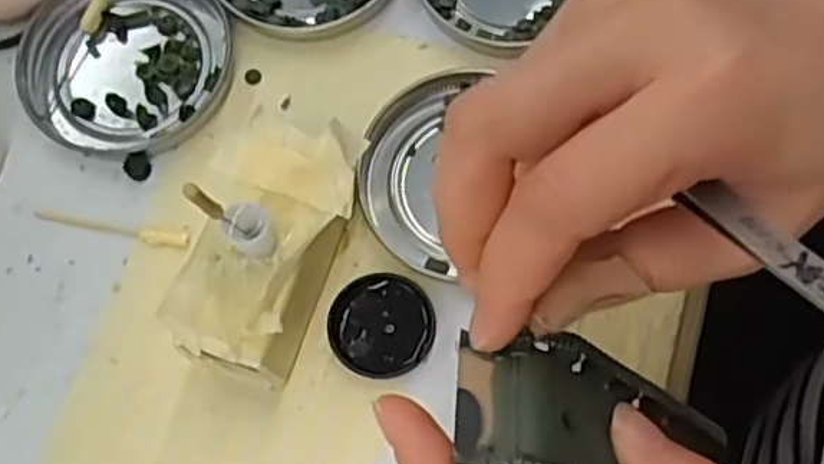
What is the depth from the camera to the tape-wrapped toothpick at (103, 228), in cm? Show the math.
Edge pixels: (35, 217), (189, 242)
Actual size across the line of sight ~ 5.6 cm
Size in pixels = sqrt((189 - 35)**2 + (242 - 217)**2) = 156 px
Focal length ~ 810 px
Distance from the camera = focal length * actual size / size in pixels = 810 * 5.6 / 156 = 29.1 cm
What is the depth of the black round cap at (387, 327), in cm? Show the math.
Edge pixels: (326, 327), (436, 326)
Actual size across the line of sight ~ 3.8 cm
Size in pixels = sqrt((436 - 326)**2 + (327 - 326)**2) = 110 px
Distance from the camera = focal length * actual size / size in pixels = 810 * 3.8 / 110 = 28.0 cm
